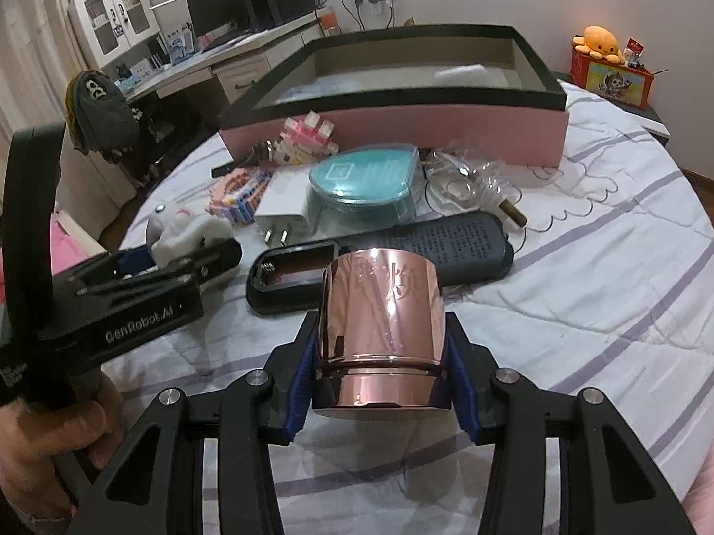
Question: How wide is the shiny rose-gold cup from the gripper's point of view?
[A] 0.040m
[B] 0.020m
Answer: A

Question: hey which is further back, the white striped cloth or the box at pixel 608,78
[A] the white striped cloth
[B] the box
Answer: B

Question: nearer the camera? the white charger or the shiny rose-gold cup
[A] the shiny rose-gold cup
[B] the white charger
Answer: A

